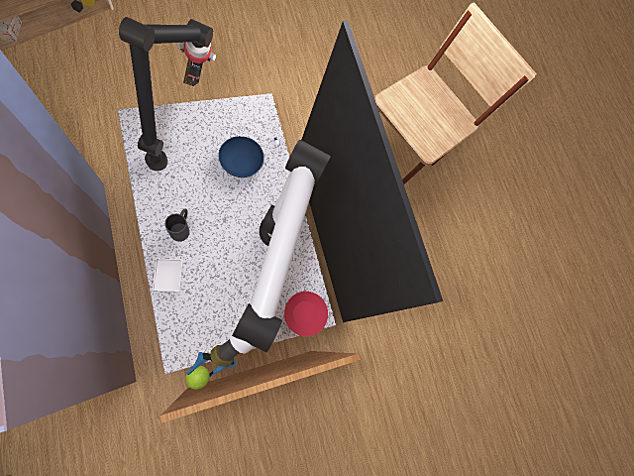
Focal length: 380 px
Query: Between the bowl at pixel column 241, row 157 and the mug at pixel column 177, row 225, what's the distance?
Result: About 0.35m
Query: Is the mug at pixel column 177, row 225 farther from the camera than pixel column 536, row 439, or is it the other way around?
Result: Pixel column 536, row 439
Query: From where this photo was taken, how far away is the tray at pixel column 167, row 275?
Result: About 1.30m
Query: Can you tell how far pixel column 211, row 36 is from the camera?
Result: About 1.14m
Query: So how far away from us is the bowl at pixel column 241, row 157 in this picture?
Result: About 1.47m
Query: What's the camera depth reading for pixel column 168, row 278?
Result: About 1.30m
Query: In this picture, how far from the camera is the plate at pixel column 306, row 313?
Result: About 1.36m
